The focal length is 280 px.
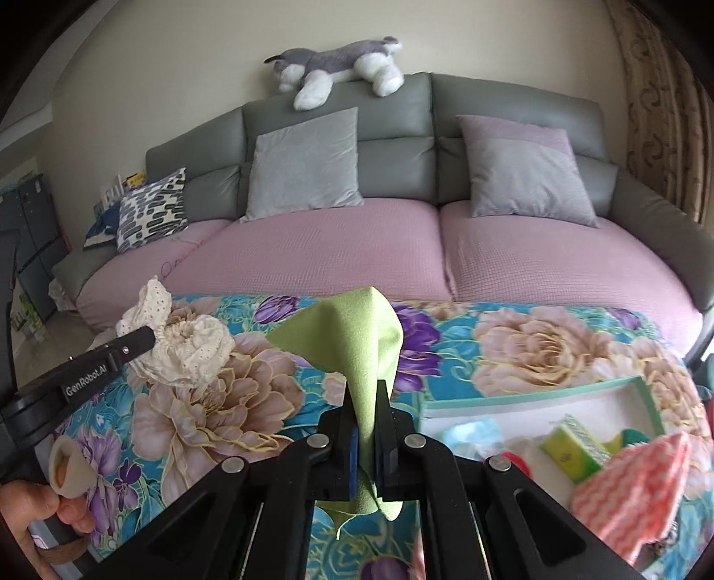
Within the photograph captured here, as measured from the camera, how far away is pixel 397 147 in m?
0.804

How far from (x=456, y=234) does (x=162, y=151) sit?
5.132 ft

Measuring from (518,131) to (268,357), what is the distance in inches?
35.31

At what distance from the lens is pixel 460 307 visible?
0.385 m

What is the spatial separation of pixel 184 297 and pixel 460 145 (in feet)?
3.036

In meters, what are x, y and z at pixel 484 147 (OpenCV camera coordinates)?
(0.353, -0.481, 0.624)

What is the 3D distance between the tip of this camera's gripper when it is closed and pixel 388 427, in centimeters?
4.5

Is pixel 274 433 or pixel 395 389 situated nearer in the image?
pixel 274 433

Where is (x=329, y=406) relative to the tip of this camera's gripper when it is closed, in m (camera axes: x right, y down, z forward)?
(-0.037, 0.063, 0.158)

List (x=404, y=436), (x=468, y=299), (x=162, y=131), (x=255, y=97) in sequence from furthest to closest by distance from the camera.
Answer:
1. (x=162, y=131)
2. (x=255, y=97)
3. (x=468, y=299)
4. (x=404, y=436)

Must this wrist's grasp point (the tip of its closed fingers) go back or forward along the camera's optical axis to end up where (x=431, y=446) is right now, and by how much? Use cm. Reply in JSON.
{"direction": "back", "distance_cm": 5.5}

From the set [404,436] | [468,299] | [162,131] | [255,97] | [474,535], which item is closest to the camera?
[474,535]

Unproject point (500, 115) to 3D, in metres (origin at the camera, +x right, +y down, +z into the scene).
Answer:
(0.480, -0.692, 0.674)

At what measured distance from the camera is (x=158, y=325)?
170 millimetres

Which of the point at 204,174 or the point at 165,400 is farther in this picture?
the point at 204,174

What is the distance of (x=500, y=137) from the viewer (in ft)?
1.982

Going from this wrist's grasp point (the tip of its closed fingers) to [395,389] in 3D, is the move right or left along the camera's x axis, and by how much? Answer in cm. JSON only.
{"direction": "right", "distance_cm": 3.5}

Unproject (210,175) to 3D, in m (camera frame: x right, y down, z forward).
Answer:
(-0.687, -0.635, 0.987)

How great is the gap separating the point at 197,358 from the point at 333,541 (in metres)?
0.188

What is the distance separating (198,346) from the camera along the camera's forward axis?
0.169m

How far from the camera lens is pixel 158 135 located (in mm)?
1061

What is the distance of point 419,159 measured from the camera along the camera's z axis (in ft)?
2.636

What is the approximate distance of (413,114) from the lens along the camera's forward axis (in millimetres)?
780

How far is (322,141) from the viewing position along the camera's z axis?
751 millimetres

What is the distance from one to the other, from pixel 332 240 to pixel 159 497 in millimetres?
567

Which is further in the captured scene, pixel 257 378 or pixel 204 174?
pixel 204 174

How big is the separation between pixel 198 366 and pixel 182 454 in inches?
6.98
